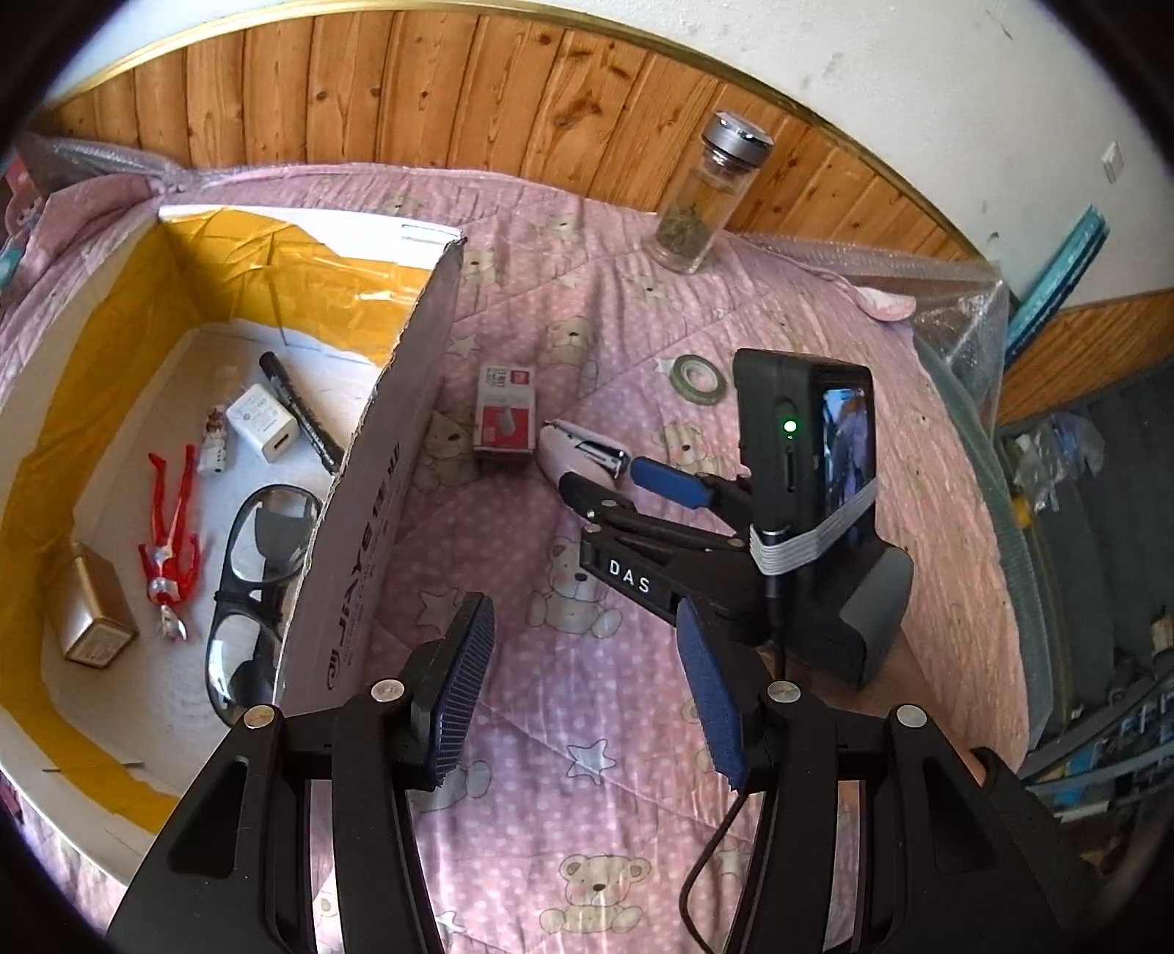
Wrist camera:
If you stood beside the camera facing the same way as the lens, which side is the white charger @ 263,425 on, right or left?
[1] right
[2] left
Answer: 2
Pushing the black marker @ 301,410 from its right side in the image, would it travel toward the middle or the edge of the photo?
[1] the edge
[2] the middle
Answer: 1
With fake shallow focus locked on the nearest part of the scene, which of the green tape roll @ 698,374 or the black marker @ 301,410 would look crisper?
[1] the black marker
[2] the green tape roll
Answer: 1
If the arm swaps the places of the white stapler @ 579,451 and the black marker @ 301,410, which way does the black marker @ 301,410 travel in the image, right or left?
[1] right
[2] left
Answer: 1
